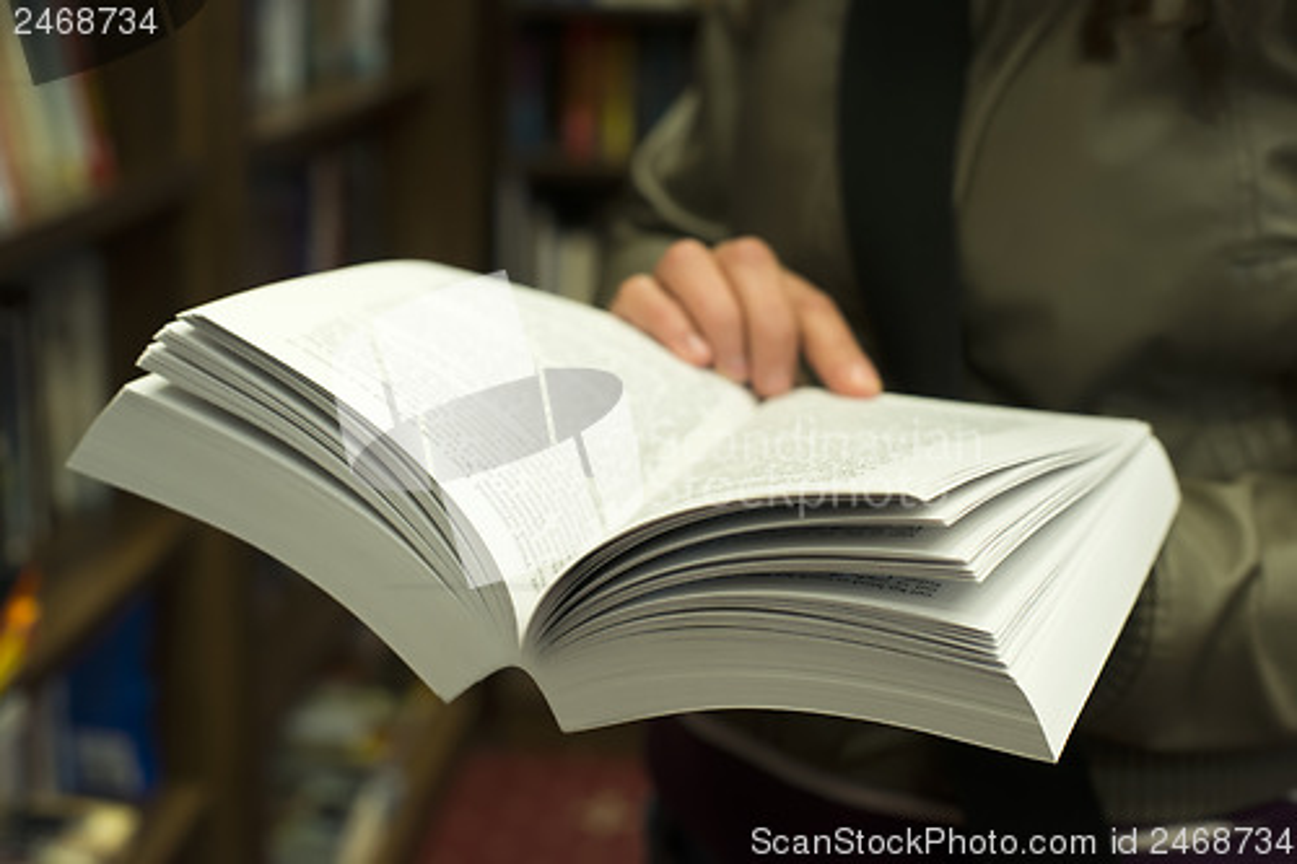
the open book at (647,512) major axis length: 26.0 cm
